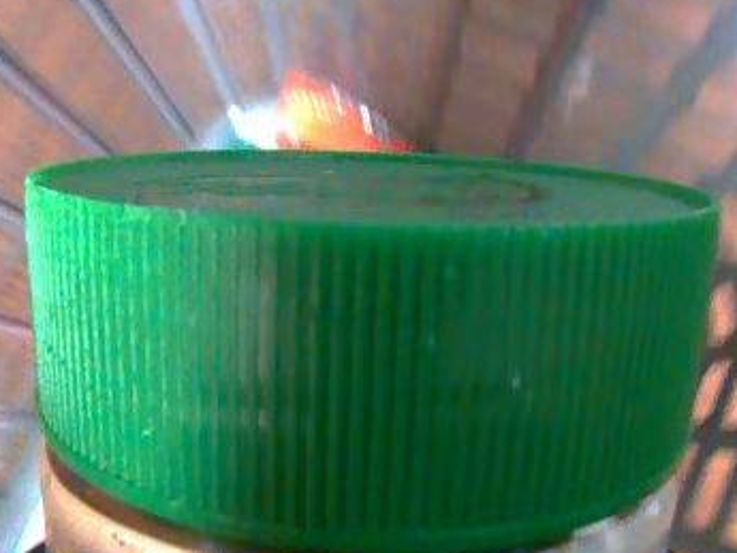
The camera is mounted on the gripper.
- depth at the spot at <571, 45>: 0.213 meters
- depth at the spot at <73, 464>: 0.063 meters
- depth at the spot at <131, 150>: 0.270 meters
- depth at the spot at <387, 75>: 0.274 meters
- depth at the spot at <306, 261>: 0.051 meters
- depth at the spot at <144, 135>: 0.273 meters
